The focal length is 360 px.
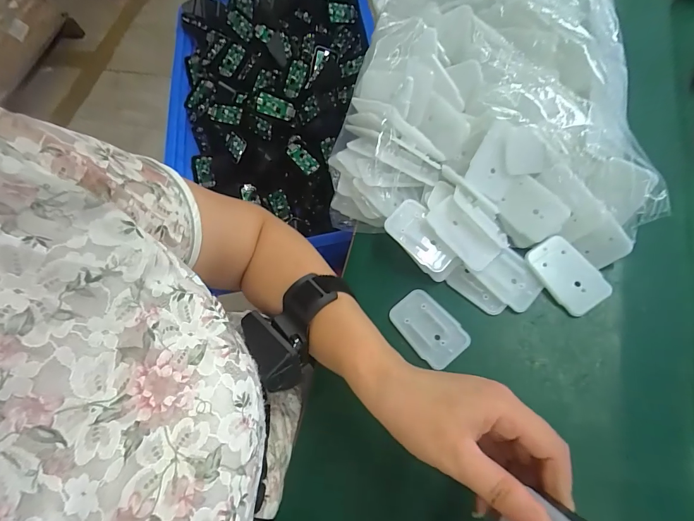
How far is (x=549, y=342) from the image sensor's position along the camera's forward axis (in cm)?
31.3

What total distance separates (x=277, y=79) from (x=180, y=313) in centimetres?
58.2

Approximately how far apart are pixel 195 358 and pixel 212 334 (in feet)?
0.049

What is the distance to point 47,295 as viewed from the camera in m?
0.152

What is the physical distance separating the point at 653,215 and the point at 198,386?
36.6 cm

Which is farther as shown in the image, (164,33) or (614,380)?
(164,33)

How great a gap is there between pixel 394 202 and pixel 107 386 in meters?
0.285

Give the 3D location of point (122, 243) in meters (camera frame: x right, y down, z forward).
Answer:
(-0.109, -0.008, 0.176)

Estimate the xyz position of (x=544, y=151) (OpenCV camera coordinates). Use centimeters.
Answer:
(17.3, -9.5, 31.8)

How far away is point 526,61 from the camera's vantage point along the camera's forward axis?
0.341 metres

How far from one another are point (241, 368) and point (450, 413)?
0.393ft

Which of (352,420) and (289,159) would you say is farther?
(289,159)

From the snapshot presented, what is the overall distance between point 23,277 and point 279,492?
0.814 ft

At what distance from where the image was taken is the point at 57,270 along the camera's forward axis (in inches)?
6.05

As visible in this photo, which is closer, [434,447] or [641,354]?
[434,447]

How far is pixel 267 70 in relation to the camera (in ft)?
2.133

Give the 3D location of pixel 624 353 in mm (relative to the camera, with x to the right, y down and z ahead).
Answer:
(227, 76, 297)

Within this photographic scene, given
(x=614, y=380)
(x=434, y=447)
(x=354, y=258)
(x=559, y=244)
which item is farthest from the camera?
(x=354, y=258)

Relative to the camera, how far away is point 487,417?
0.665 feet

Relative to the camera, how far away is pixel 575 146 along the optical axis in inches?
12.16

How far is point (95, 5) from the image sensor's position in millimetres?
1644

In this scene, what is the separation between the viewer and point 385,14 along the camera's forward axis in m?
0.420

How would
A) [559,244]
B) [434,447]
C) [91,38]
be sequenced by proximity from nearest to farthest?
[434,447] → [559,244] → [91,38]
